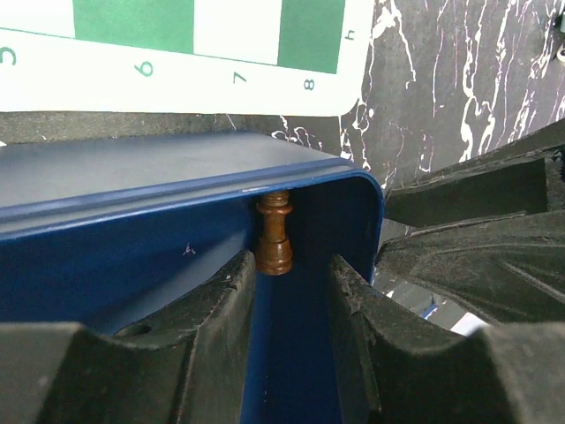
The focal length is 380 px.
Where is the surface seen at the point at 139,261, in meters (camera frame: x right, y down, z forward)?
(-0.052, 0.018, 0.141)

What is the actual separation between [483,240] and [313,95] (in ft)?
0.33

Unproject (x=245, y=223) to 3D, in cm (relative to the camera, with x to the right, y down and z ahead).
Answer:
(-1.6, 0.5, 16.9)

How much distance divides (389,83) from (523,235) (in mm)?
135

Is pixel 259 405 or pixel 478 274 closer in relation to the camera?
pixel 478 274

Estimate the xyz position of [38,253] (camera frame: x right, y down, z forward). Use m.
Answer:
(-0.074, 0.013, 0.117)

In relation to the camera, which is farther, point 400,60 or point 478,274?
point 400,60

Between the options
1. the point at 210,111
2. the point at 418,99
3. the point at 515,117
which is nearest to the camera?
the point at 210,111

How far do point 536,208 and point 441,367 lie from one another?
11.5 cm

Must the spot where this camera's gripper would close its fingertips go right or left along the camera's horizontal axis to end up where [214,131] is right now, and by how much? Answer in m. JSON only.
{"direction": "left", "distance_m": 0.029}

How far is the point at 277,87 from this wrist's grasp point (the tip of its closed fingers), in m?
0.07

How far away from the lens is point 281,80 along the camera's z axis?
6.28 inches

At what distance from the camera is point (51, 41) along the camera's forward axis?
0.342 feet

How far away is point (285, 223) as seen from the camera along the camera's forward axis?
0.17 m

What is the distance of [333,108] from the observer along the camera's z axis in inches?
7.31

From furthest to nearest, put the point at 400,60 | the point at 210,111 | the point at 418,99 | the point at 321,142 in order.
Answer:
the point at 418,99 > the point at 400,60 > the point at 321,142 > the point at 210,111

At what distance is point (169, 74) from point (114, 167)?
0.05 m

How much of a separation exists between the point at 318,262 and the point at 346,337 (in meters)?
0.07

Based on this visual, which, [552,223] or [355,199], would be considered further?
[355,199]

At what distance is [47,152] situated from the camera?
0.10m

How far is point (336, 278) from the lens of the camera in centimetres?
11.3

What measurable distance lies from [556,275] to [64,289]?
0.498 feet

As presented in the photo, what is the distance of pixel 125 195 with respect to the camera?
7.7 centimetres

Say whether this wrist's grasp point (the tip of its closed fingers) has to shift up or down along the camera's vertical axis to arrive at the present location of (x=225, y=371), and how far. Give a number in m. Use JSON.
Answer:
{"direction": "down", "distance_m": 0.018}

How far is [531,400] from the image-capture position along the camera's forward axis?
0.03 m

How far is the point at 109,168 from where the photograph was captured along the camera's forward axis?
0.298ft

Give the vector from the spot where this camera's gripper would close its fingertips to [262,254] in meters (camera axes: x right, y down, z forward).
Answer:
(-0.011, -0.001, 0.018)
